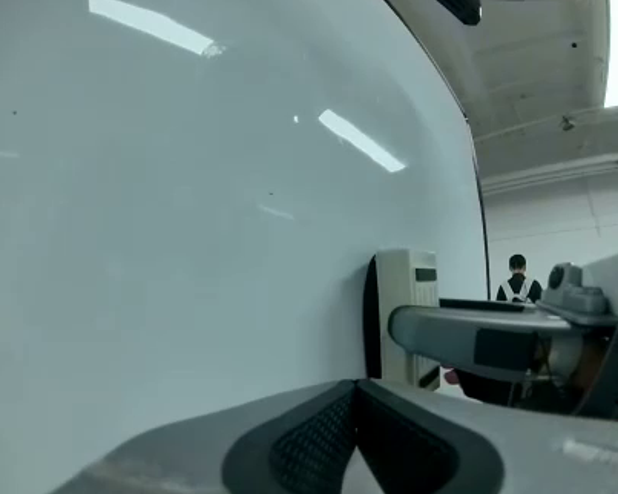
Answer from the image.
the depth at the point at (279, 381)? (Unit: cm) 13.1cm.
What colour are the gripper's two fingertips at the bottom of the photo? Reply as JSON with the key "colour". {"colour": "black"}
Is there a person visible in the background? Yes, a person with dark hair can be seen in the background on the right.
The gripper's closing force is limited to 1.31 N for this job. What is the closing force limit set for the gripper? 1.31 N
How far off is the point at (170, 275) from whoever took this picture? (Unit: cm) 10.6cm.
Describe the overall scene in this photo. A gripper reaches up from the bottom of the view toward a large, glossy surface that reflects ceiling lights. A pale block-like object with slots rests against that surface, next to a grey piece of equipment. On the right, a room with pale walls and a person in the background can be seen.
